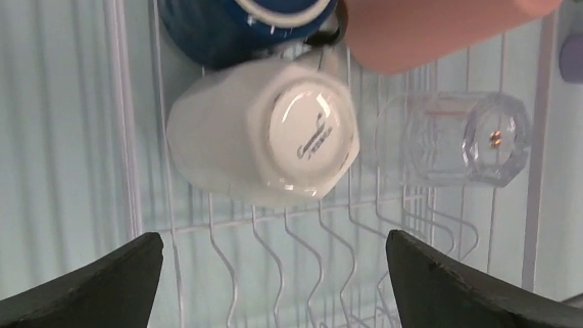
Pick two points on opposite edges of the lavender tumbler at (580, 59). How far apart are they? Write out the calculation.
Physical span ≈ 5.9 cm
Opposite edges: (580, 33), (580, 83)
Apparent span = 83 - 33 = 50 px
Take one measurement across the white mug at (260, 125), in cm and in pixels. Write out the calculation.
Physical span ≈ 7.0 cm
Opposite edges: (249, 62), (275, 205)
Apparent span = √((275 - 249)² + (205 - 62)²) = 145 px
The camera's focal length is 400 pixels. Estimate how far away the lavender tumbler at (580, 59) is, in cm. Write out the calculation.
Distance = focal length · physical span / apparent span = 400 · 5.9 / 50 = 47.2 cm
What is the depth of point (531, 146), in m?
0.310
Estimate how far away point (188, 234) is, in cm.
30.2
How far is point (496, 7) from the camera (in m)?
0.217
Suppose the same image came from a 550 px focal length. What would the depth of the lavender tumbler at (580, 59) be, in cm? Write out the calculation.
Distance = focal length · physical span / apparent span = 550 · 5.9 / 50 = 64.9 cm
